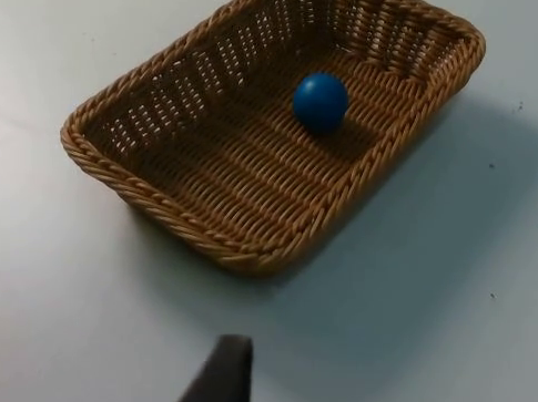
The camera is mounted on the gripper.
A grasp on the blue ball requires a jaw opening of about 0.042 meters.
Straight-line distance, the blue ball located at (x=322, y=94) to the basket located at (x=193, y=136): 0.109 meters.
